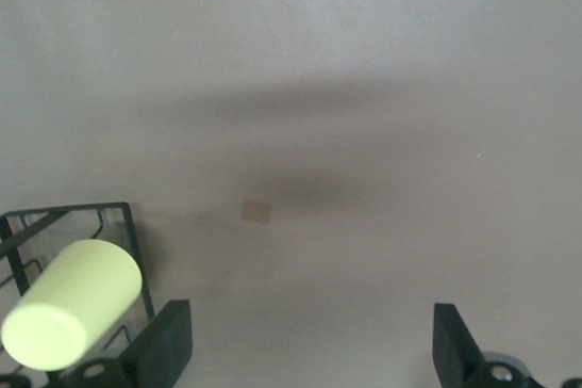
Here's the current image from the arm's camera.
my fingertips and the yellow cup, less than 0.4 meters apart?
yes

